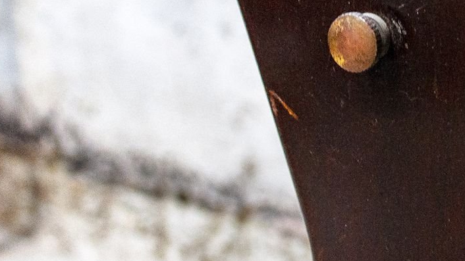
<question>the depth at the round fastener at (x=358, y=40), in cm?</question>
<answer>Approximately 31.2 centimeters</answer>
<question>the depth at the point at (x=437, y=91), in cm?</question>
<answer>Approximately 31.6 centimeters</answer>
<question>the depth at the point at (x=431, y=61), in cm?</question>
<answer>Approximately 31.6 centimeters</answer>
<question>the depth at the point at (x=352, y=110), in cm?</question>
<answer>Approximately 33.2 centimeters</answer>
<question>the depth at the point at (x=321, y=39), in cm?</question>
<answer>Approximately 33.0 centimeters</answer>
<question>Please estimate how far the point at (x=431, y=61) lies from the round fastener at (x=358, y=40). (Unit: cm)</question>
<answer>Approximately 1.9 centimeters</answer>
